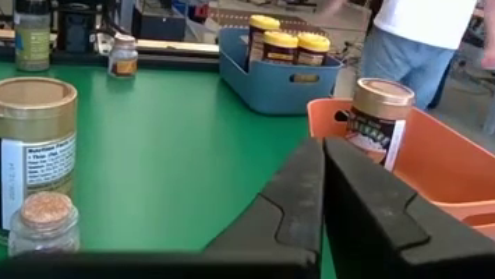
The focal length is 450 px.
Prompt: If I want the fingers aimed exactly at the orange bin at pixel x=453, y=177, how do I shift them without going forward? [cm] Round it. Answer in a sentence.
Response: Correction is 18 cm to the right and 20 cm down.

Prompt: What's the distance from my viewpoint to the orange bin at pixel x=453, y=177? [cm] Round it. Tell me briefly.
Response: Depth: 46 cm.

